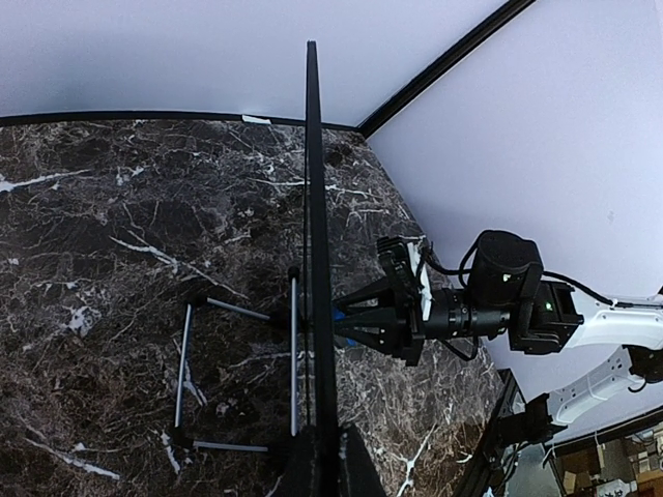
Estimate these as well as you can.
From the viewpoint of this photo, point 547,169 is 662 millimeters away.
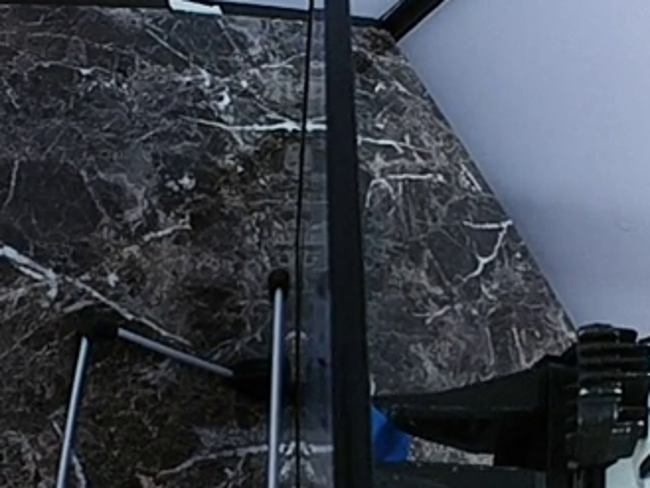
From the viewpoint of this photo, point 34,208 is 377 millimeters away.
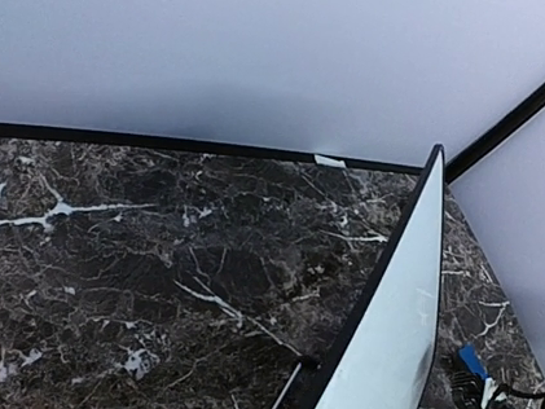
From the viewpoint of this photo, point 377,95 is 628 millimeters away.
